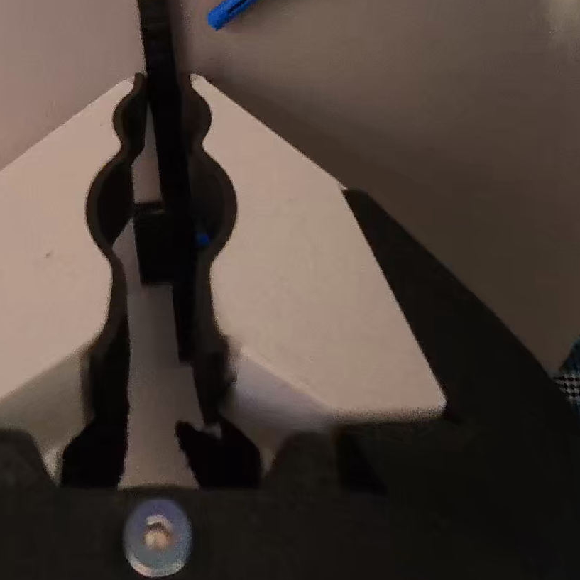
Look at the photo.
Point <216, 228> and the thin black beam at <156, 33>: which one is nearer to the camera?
point <216, 228>

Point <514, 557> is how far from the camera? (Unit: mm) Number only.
65

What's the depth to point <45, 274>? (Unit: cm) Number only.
7.6

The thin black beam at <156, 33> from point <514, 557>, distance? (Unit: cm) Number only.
12.0

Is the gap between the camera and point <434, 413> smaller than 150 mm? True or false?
True.

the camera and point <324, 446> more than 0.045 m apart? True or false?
True.

